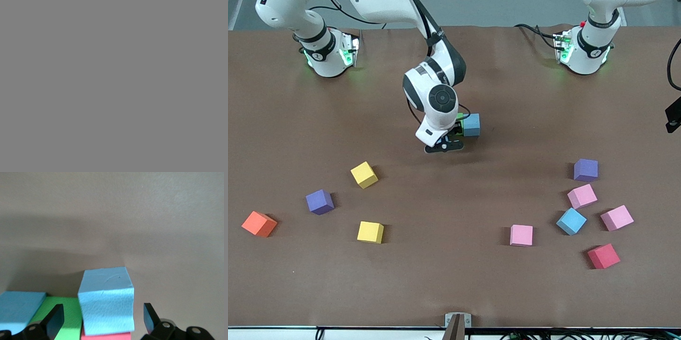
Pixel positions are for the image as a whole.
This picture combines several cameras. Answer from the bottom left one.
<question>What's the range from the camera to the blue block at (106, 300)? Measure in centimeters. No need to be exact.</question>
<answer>14 cm</answer>
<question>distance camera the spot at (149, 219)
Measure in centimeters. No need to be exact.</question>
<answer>18 cm</answer>
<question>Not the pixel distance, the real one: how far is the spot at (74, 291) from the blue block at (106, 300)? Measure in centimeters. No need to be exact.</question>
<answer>8 cm</answer>
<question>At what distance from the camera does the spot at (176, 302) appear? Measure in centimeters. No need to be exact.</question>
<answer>23 cm</answer>
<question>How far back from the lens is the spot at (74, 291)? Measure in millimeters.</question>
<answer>207 mm</answer>
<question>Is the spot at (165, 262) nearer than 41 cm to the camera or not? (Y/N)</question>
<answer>Y</answer>
